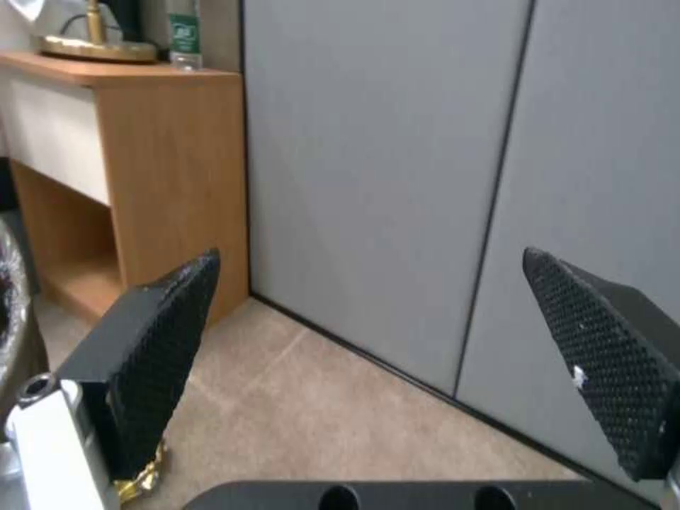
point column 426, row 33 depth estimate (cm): 55.5
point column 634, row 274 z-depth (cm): 50.0
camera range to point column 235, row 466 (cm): 58.5
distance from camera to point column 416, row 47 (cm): 57.1
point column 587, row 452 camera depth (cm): 61.4
